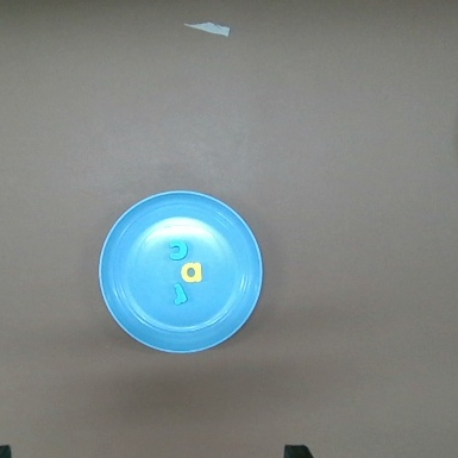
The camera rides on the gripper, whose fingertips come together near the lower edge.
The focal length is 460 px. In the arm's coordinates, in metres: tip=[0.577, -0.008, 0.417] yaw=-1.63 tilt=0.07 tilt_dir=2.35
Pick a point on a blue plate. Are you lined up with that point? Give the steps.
Blue plate: pixel (181, 261)
Spot straight below the gripper: (186, 283)
Gap right in the picture ≈ -0.007 m
Gap up in the picture ≈ 0.028 m
Picture right, in the arm's axes = (cos(yaw), sin(yaw)) = (cos(-1.63), sin(-1.63)) = (-0.059, -0.998)
Picture up, in the arm's axes = (-sin(yaw), cos(yaw)) = (0.998, -0.059)
Move = gap right * picture right + gap up * picture up = -0.007 * (-0.059, -0.998) + 0.028 * (0.998, -0.059) = (0.028, 0.005) m
Target = tip + move = (0.577, -0.008) + (0.028, 0.005) = (0.605, -0.003) m
Length of the move = sqrt(0.028^2 + 0.005^2) = 0.028 m
Lined up (within 0.02 m)? 0.028 >= 0.02, so no
